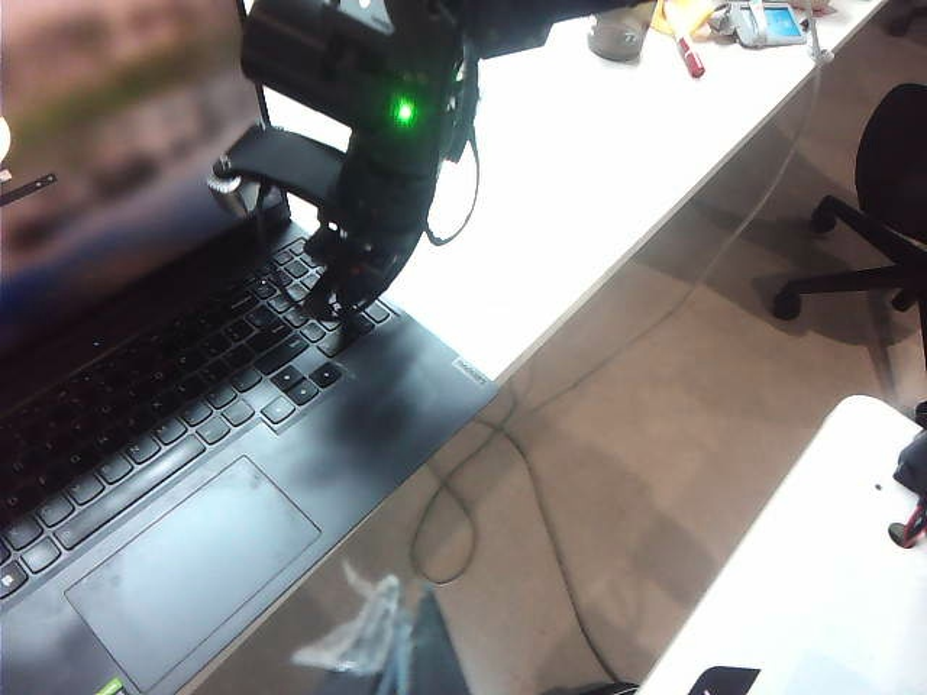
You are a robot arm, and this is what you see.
[request] Planning a pinch grasp: is the trackpad located at (162, 594) narrower than the 4 cm finger gap? Yes or no?
[reply] no
